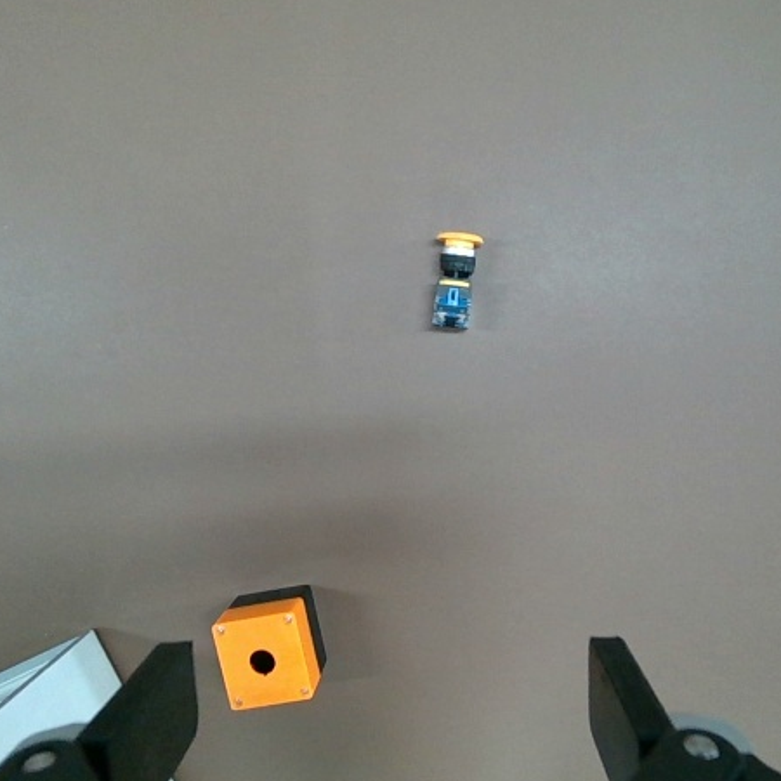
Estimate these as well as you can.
Please report the distance between the lens and the orange box located at <268, 639>.
(A) 0.291 m (B) 0.553 m
-> B
For alignment with the orange box located at <268, 639>, would you move the gripper left or right?
(A) right (B) left
-> B
